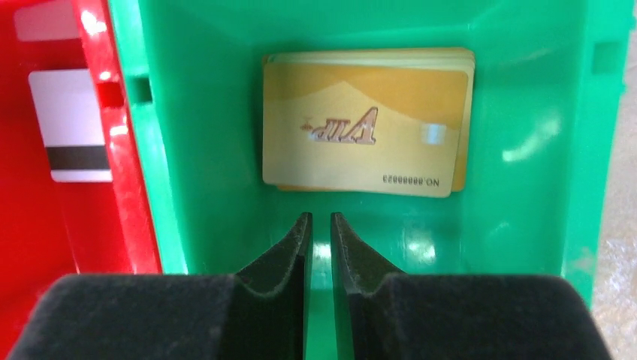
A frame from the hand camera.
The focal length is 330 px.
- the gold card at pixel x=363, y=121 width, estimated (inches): 2.1
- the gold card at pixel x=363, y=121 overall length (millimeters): 84
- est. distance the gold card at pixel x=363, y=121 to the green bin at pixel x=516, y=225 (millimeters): 70
